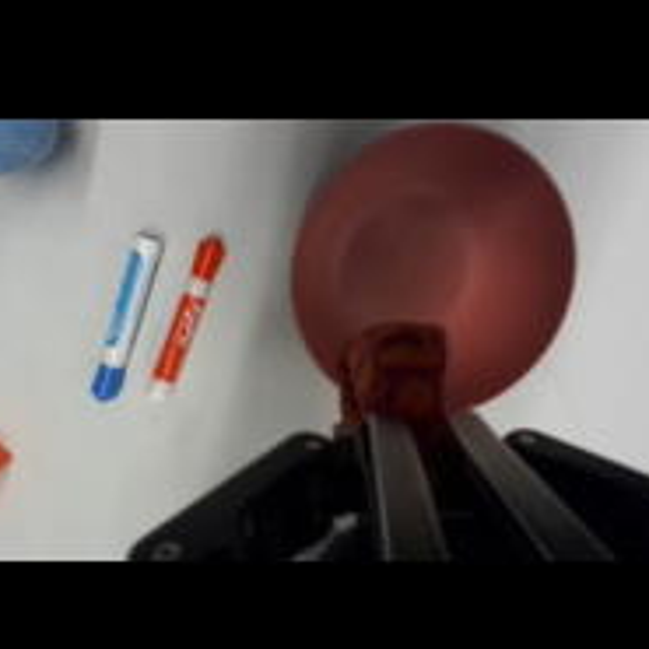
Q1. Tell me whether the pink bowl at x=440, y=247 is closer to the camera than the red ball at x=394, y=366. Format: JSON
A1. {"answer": false}

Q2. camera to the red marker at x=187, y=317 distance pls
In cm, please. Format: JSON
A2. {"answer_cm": 29.5}

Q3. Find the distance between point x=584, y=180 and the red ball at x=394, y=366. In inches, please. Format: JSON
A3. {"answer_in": 11.4}

